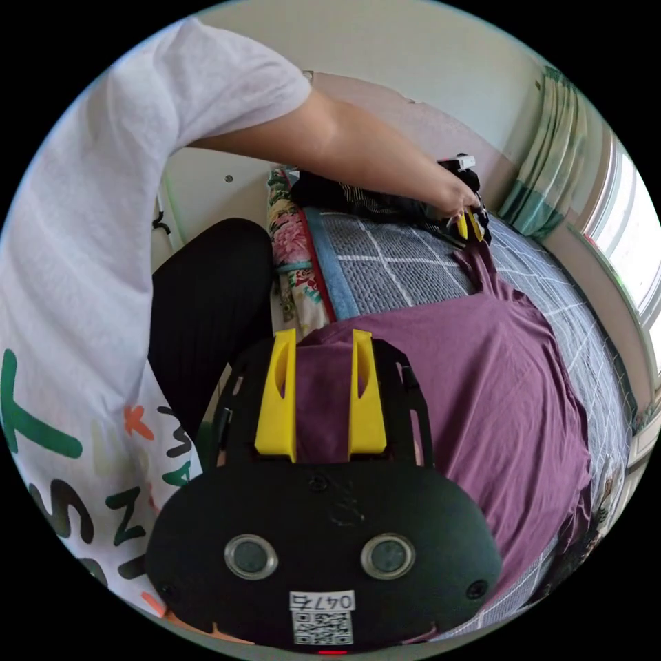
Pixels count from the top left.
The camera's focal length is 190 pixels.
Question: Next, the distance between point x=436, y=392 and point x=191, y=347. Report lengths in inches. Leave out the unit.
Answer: 13.0

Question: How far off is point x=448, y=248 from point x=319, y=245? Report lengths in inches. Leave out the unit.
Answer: 14.2

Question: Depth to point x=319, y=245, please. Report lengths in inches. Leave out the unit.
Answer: 13.7

